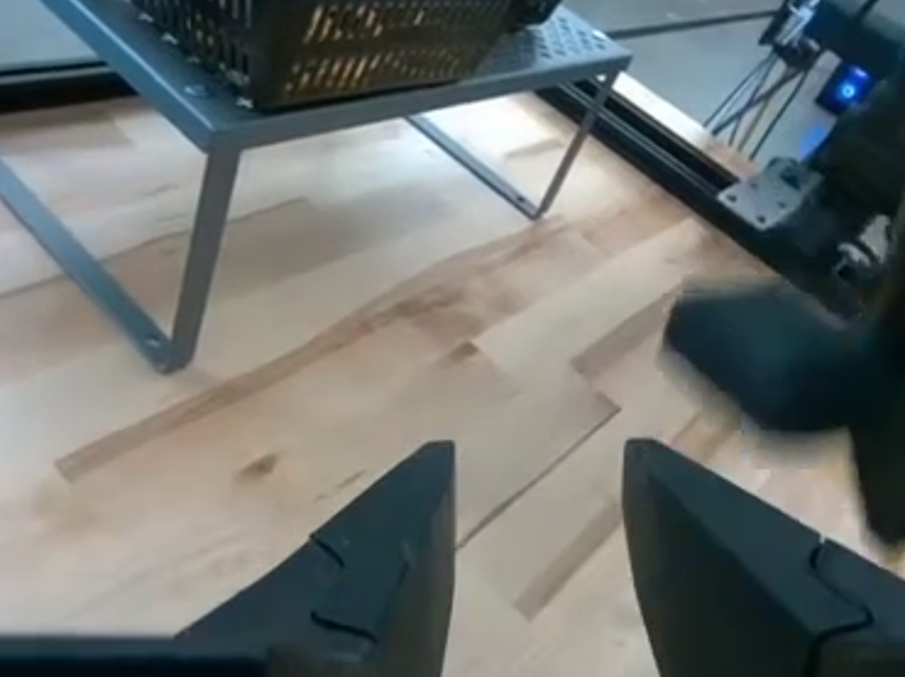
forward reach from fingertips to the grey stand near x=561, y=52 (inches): 15.5
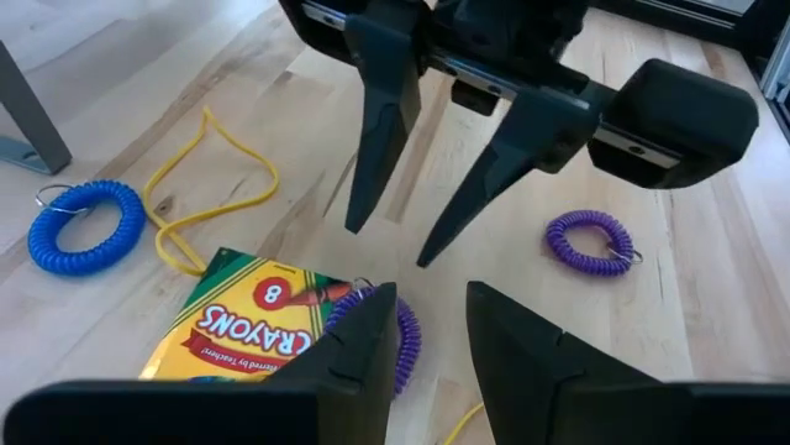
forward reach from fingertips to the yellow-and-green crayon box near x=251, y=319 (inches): 2.3
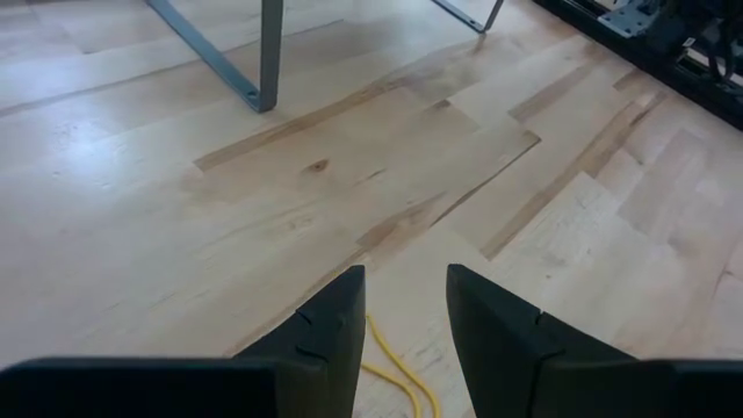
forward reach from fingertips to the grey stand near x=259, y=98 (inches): 7.4
